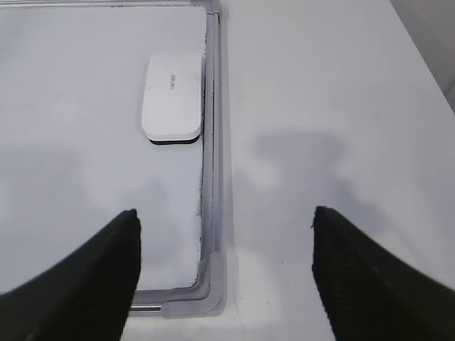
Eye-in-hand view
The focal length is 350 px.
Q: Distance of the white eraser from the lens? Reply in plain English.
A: Somewhere near 39.0 cm.
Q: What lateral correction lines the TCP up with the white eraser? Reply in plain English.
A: 5.4 cm left, roughly.
